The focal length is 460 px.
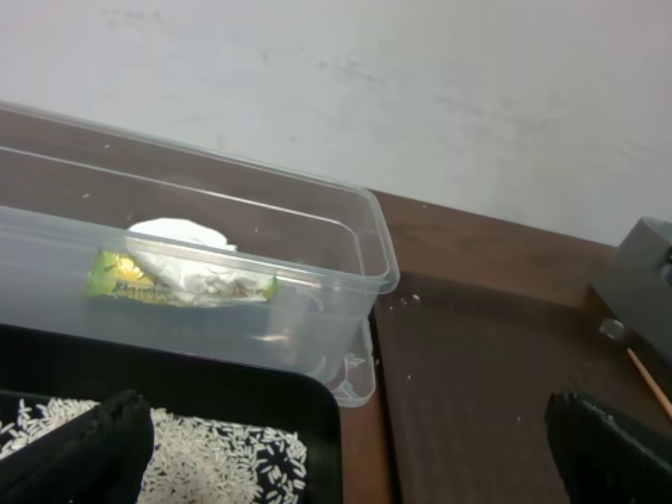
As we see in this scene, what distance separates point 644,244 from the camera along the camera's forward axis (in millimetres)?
502

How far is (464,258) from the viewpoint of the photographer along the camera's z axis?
0.52 metres

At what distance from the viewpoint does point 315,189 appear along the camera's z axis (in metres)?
0.35

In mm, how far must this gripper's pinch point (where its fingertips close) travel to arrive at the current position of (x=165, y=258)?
168

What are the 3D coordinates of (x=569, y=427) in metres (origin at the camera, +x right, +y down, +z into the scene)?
(0.043, 0.032, 0.081)

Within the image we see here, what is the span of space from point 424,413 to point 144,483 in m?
0.18

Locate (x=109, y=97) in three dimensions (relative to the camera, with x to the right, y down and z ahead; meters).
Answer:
(-0.264, -0.181, 0.536)

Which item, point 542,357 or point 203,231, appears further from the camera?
point 542,357

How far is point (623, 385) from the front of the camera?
39.9 cm

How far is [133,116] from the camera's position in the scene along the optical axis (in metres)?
0.55

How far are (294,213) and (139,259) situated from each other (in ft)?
0.49

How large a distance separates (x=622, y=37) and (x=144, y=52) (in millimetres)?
563

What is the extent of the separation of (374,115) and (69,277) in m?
0.42

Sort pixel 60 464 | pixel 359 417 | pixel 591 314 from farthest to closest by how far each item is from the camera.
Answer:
pixel 591 314 > pixel 359 417 > pixel 60 464

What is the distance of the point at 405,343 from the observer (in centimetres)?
36.9

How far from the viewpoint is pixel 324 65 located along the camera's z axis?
0.53 metres

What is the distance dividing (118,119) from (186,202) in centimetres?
27.5

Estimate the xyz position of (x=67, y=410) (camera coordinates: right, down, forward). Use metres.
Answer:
(-0.143, 0.085, 0.245)

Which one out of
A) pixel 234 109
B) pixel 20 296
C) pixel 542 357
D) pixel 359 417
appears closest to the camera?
pixel 20 296

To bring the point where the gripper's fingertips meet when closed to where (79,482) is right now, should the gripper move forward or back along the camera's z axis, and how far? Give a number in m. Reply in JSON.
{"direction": "back", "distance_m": 0.020}

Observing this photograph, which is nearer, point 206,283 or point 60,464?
point 60,464

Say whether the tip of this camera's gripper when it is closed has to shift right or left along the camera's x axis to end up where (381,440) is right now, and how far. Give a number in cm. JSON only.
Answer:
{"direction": "right", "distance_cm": 2.7}

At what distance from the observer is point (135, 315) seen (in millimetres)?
253

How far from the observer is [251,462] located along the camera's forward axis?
9.77 inches

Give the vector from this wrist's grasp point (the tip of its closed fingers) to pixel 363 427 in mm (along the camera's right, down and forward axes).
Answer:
(16, 78, 194)

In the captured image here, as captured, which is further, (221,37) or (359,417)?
(221,37)

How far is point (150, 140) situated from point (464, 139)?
40.4 centimetres
